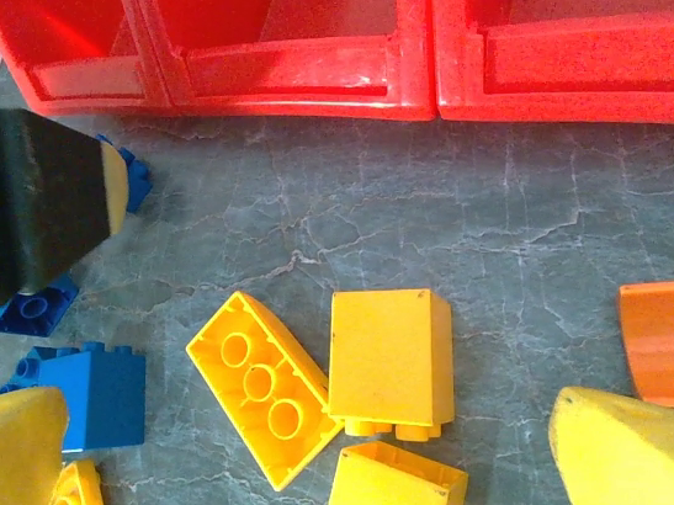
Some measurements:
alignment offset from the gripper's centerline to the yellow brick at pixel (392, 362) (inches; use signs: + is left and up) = (-1, -1)
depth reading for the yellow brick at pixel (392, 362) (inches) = 6
